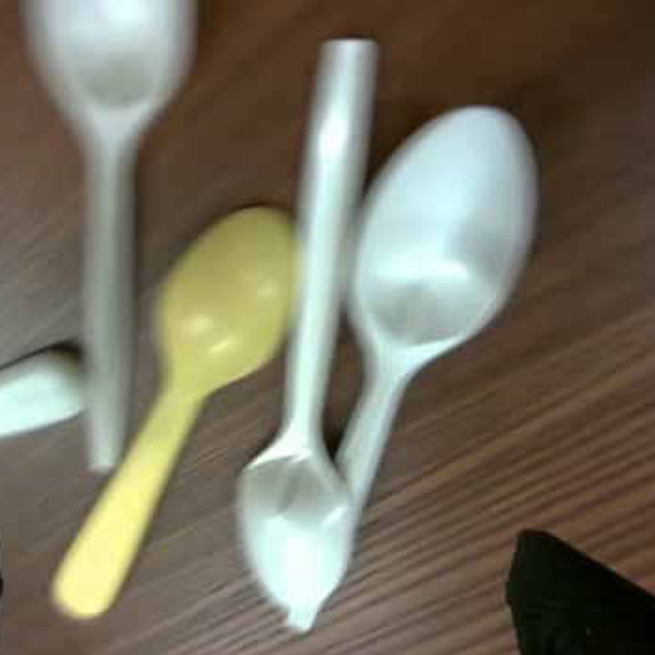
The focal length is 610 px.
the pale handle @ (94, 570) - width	1.7cm
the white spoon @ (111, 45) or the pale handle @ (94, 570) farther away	the pale handle
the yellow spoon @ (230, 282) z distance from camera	15.7cm
